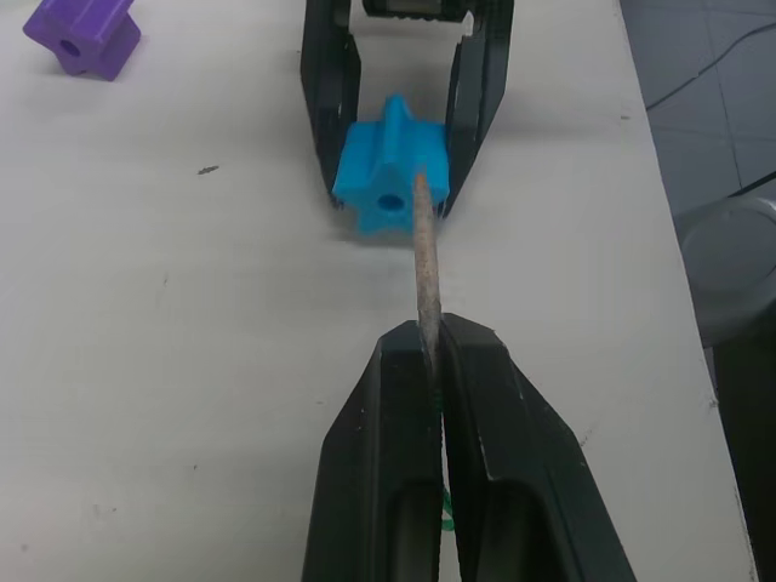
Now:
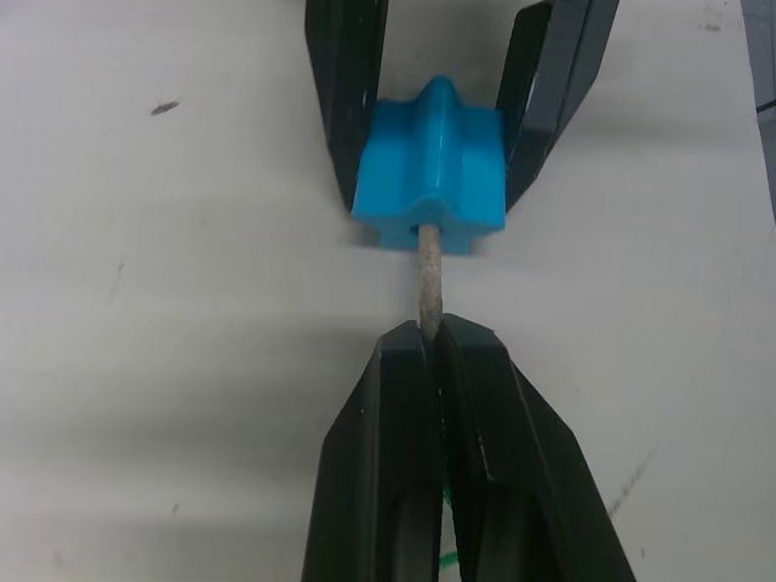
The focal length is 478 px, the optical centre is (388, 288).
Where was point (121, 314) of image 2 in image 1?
[169, 313]
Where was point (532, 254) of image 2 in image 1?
[501, 272]
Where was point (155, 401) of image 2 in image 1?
[191, 380]
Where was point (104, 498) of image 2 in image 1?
[141, 458]
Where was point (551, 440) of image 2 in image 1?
on the gripper
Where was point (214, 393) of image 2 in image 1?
[239, 374]
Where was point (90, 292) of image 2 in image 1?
[145, 296]
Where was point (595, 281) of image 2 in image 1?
[552, 294]
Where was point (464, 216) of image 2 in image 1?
moved
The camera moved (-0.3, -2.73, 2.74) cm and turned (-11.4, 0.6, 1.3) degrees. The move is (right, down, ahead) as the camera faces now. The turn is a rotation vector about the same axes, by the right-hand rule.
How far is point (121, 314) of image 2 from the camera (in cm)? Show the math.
Same point in image 1: (169, 313)
Lens distortion: small
Without the rotation = (169, 313) rotated by (11.4, -0.6, -1.3) degrees = (161, 222)
Shift in y = 222 - 314 = -92 px
Pixels from centre = 222 - 288 = -66 px
Depth = (focal length × move down - pixels from centre × move ahead) / shift = (478 × (-2.73) - (-66) × 2.74) / (-92) = (-1304.94 - (-180.84)) / (-92) = -1124.1 / (-92) = 12.2 cm
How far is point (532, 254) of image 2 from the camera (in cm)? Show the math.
Same point in image 1: (501, 272)
Lens distortion: small
Without the rotation = (501, 272) rotated by (11.4, -0.6, -1.3) degrees = (497, 172)
Shift in y = 172 - 254 = -82 px
Pixels from centre = 172 - 288 = -116 px
Depth = (focal length × move down - pixels from centre × move ahead) / shift = (478 × (-2.73) - (-116) × 2.74) / (-82) = (-1304.94 - (-317.84)) / (-82) = -987.1 / (-82) = 12.0 cm
